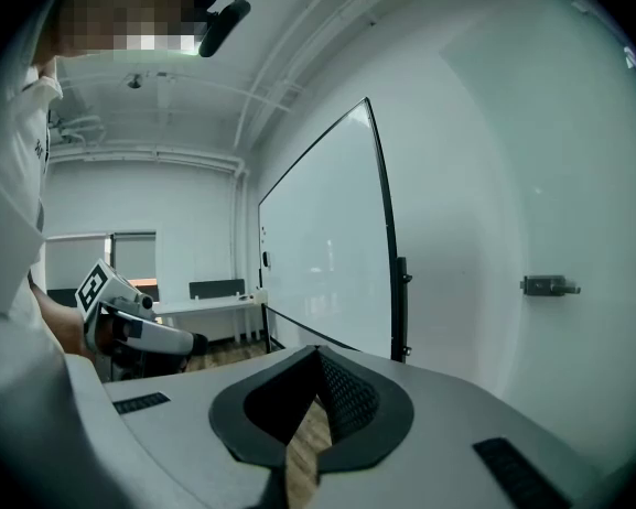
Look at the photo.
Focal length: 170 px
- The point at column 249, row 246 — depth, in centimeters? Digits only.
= 260.1
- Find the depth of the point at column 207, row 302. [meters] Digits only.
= 1.897
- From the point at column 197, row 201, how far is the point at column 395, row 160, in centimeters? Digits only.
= 264.7
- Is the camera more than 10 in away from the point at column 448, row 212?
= Yep
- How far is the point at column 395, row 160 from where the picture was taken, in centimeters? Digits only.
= 88.2
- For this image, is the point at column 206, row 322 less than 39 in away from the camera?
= Nope
